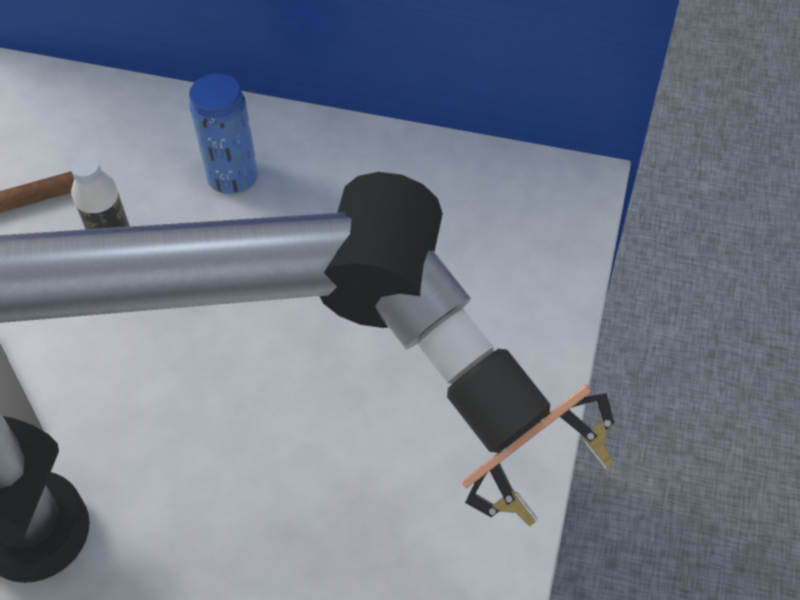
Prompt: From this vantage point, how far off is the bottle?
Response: Approx. 1.19 m.

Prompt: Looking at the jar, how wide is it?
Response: Approx. 0.06 m.

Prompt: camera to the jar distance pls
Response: Approx. 1.22 m.

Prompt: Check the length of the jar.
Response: Approx. 0.15 m.

